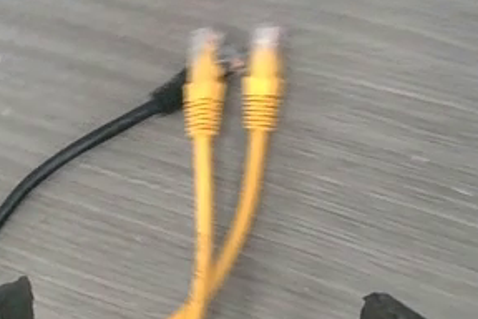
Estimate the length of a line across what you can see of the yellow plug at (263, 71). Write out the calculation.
True size: about 4.5 cm
Edges: (263, 27), (263, 132)
Size in pixels = 132 - 27 = 105 px
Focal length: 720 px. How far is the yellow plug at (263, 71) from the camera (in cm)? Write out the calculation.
Depth = focal length * true size / size in pixels = 720 * 4.5 / 105 = 30.9 cm
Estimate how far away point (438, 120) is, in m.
0.292
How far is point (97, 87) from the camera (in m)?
0.324
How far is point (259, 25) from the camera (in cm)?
30.9
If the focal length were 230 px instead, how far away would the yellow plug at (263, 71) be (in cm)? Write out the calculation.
Depth = focal length * true size / size in pixels = 230 * 4.5 / 105 = 9.9 cm
